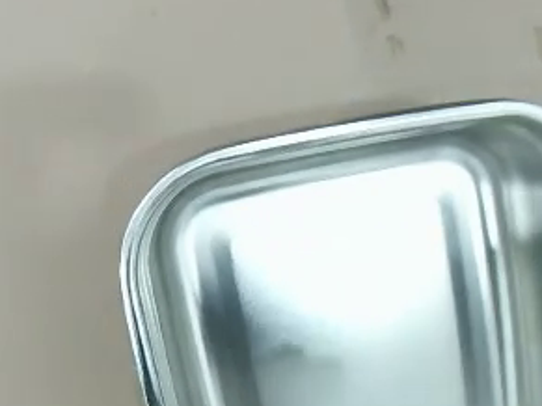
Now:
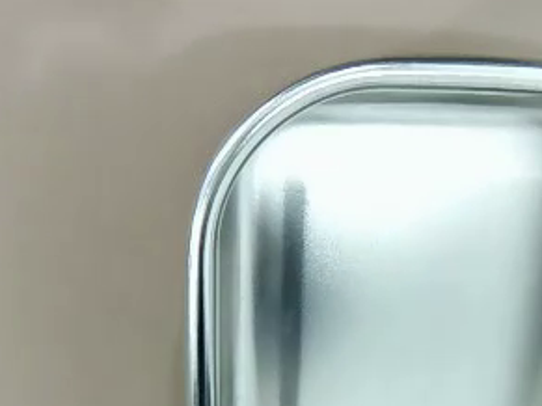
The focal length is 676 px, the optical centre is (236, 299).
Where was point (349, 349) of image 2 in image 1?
[336, 381]
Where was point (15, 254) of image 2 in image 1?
[80, 313]
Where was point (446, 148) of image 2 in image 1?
[398, 221]
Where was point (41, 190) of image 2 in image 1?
[100, 265]
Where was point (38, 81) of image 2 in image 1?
[96, 184]
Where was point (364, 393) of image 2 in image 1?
out of view
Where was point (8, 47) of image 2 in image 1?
[74, 159]
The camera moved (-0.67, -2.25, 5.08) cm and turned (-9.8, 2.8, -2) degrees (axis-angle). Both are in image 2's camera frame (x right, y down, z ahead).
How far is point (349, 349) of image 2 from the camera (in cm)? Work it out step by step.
Same point in image 1: (336, 381)
Lens distortion: small
Without the rotation = (336, 381) rotated by (9.8, -2.8, 2) degrees = (301, 268)
Shift in y = 268 - 349 = -81 px
Pixels from centre = 268 - 299 = -31 px
Depth = (focal length * move down - pixels from centre * move ahead) / shift = (676 * (-2.25) - (-31) * 5.08) / (-81) = (-1521 - (-157.48)) / (-81) = -1363.52 / (-81) = 16.8 cm
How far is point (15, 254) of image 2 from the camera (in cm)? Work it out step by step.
Same point in image 1: (80, 313)
Lens distortion: too large to triangulate
Depth ~ 15.4 cm
